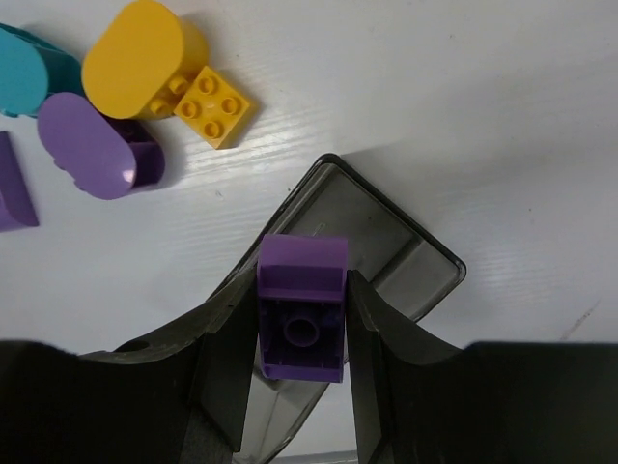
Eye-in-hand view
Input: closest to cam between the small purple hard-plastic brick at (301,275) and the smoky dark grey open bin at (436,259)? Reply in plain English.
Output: From the camera's viewpoint, the closer of the small purple hard-plastic brick at (301,275) and the smoky dark grey open bin at (436,259) is the small purple hard-plastic brick.
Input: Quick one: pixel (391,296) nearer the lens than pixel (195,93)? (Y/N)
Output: N
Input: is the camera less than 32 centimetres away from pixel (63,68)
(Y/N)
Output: Y
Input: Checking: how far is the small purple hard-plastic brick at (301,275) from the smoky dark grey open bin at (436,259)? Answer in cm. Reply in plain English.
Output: The small purple hard-plastic brick at (301,275) and the smoky dark grey open bin at (436,259) are 12.0 centimetres apart.
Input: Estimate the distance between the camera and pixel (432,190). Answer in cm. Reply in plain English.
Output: The distance from the camera to pixel (432,190) is 21.6 centimetres.
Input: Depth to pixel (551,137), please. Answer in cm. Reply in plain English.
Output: From the look of it, pixel (551,137) is 20.2 centimetres from the camera.
